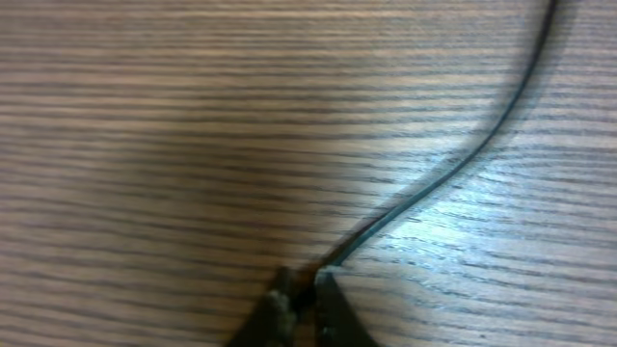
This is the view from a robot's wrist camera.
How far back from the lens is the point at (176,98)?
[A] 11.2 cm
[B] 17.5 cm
A
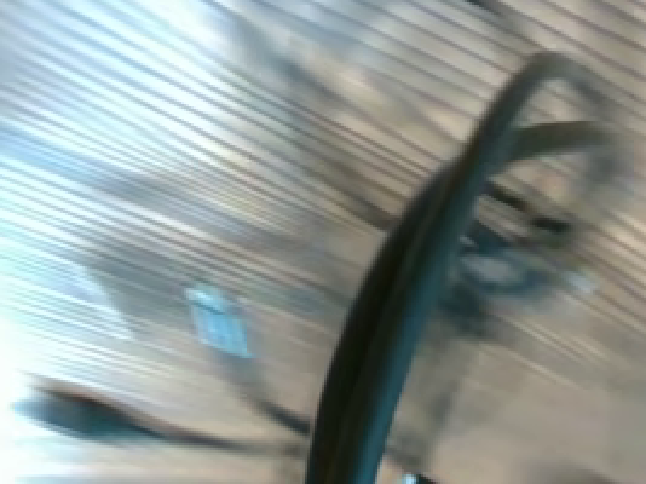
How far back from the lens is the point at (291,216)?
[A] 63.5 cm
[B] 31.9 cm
B
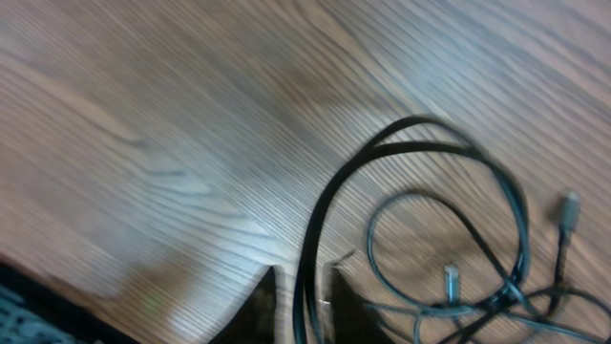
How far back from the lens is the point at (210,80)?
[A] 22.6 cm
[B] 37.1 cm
A
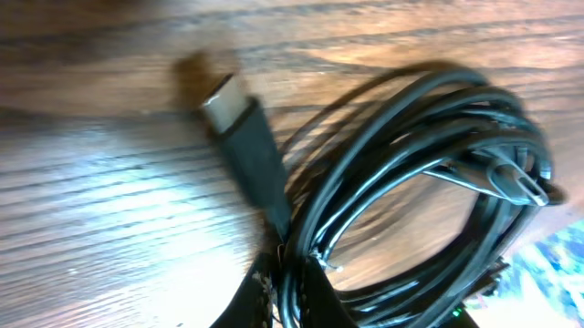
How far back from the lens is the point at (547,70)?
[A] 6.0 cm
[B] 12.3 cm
B
